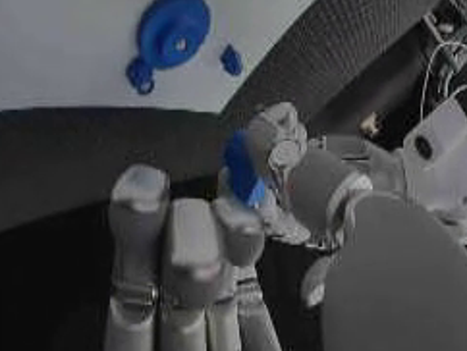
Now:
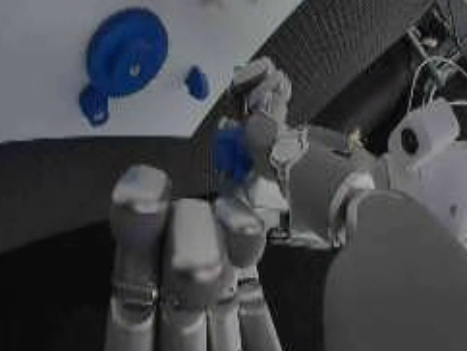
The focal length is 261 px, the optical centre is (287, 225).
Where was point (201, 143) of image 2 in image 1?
[229, 122]
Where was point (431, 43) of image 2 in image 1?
[447, 29]
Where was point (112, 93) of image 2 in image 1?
[158, 66]
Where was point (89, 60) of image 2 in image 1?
[139, 35]
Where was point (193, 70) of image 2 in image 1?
[228, 49]
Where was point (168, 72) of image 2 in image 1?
[208, 48]
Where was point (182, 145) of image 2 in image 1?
[213, 120]
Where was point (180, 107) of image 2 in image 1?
[215, 81]
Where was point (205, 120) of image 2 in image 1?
[233, 99]
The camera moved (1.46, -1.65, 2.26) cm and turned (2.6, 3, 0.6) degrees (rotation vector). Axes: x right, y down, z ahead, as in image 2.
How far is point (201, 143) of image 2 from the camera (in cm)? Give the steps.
Match in image 1: (229, 122)
Lens distortion: too large to triangulate
Depth by eye ≈ 36.5 cm
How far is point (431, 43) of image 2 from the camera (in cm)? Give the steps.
Match in image 1: (447, 29)
Lens distortion: too large to triangulate
Depth by eye ≈ 128.5 cm
